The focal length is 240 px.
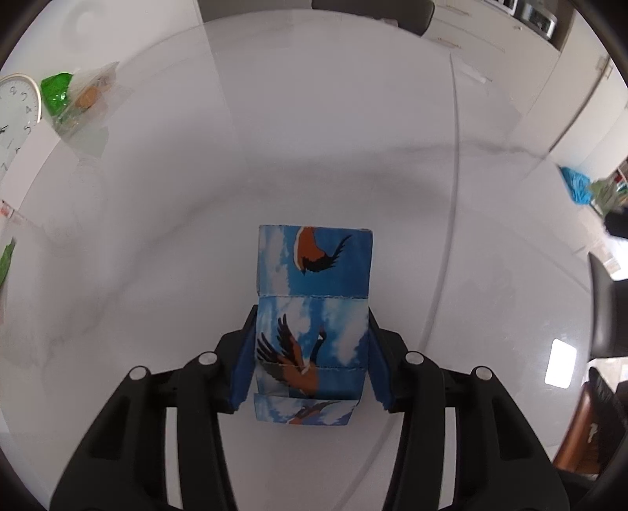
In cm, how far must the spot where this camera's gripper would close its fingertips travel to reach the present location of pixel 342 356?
4.3

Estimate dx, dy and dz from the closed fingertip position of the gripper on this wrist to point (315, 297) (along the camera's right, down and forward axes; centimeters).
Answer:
(0.3, -1.9, -3.5)

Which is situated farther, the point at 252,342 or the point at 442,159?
the point at 442,159

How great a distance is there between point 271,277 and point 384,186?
117mm

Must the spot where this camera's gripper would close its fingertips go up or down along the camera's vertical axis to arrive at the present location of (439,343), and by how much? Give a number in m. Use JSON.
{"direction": "down", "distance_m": 0.019}

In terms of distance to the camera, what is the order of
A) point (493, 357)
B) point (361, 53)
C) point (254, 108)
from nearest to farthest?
point (493, 357), point (254, 108), point (361, 53)

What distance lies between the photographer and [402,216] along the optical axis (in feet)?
0.520

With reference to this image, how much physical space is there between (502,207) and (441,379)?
18.4 centimetres

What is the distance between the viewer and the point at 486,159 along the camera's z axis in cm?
18.0

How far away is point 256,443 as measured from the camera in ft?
0.366

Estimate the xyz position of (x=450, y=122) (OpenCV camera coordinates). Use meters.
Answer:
(0.153, -0.144, 0.198)

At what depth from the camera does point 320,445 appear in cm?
11.1

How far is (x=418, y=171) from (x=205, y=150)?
18.4 cm

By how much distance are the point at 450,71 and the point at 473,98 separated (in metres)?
0.079

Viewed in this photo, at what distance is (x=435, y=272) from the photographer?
0.473 ft

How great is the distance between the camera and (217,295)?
144mm

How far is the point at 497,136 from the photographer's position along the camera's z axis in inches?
7.71

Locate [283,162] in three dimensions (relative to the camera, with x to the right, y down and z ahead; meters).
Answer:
(-0.019, -0.074, 0.177)

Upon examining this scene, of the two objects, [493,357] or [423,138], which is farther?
[423,138]

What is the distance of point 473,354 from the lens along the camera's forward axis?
12.4cm

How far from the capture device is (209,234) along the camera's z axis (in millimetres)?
159

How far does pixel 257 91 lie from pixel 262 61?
0.308 ft

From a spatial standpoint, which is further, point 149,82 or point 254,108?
point 149,82

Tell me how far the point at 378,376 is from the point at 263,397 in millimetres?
51

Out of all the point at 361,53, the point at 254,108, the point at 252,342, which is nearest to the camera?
the point at 252,342

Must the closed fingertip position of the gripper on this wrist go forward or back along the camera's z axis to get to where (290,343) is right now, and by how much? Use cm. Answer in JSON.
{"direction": "back", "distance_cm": 3.9}

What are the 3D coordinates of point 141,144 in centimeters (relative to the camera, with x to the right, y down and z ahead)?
(-18.7, -12.6, 20.1)
